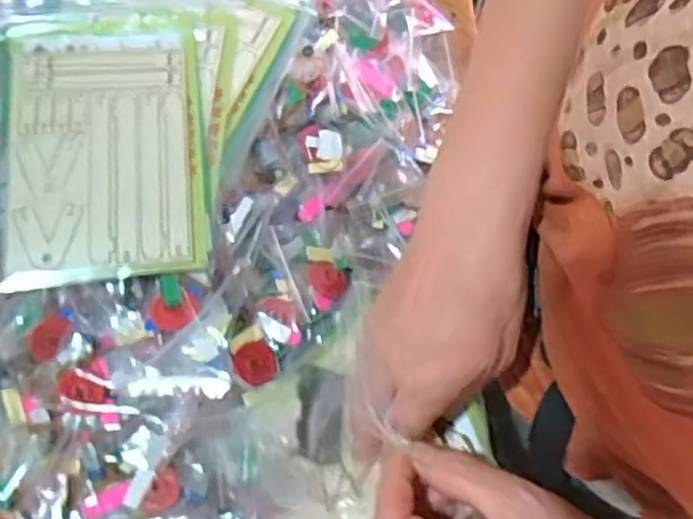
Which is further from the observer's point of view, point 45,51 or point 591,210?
point 45,51

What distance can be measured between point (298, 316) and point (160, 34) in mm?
252

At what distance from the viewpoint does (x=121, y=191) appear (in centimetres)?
51.0

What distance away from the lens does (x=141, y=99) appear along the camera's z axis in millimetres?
535

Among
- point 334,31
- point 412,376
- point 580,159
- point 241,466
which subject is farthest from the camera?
point 334,31

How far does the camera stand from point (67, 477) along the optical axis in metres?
0.480

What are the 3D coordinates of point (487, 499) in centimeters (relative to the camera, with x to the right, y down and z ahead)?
(6.3, 10.7, 29.9)

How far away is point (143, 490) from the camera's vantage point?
1.561ft

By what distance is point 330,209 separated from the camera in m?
0.579

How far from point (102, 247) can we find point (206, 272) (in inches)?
2.95

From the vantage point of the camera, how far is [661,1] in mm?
226

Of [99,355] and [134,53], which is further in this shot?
[134,53]

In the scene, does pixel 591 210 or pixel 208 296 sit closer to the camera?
pixel 591 210

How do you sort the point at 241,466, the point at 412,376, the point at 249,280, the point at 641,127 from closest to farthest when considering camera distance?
the point at 641,127
the point at 412,376
the point at 241,466
the point at 249,280

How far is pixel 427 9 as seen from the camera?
65.7 cm

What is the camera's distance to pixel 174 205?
508 mm

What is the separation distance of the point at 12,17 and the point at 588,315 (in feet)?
1.614

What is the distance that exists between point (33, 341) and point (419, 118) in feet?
1.215

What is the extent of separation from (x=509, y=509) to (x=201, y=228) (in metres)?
0.308

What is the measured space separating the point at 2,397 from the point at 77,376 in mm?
70

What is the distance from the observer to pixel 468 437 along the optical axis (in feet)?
1.220

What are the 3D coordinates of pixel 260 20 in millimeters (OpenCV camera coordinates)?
(-72, -199, 574)

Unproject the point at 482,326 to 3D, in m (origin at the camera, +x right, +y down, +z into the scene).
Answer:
(0.063, 0.031, 0.316)
